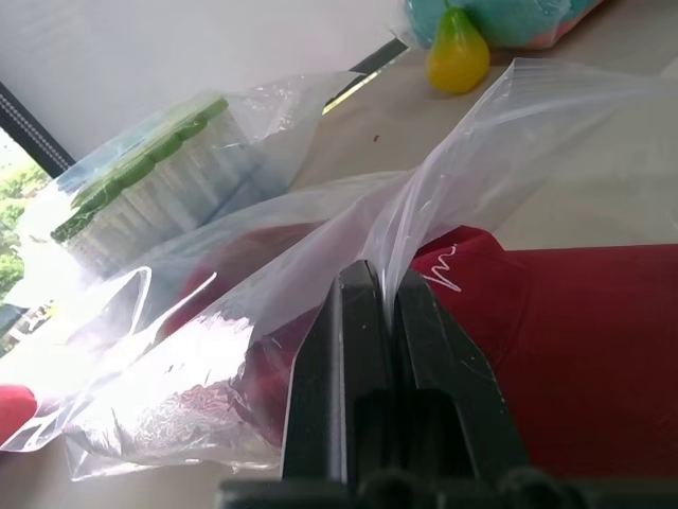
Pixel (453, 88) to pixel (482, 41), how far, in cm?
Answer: I get 4.9cm.
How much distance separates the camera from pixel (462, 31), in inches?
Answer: Somewhere near 14.3in.
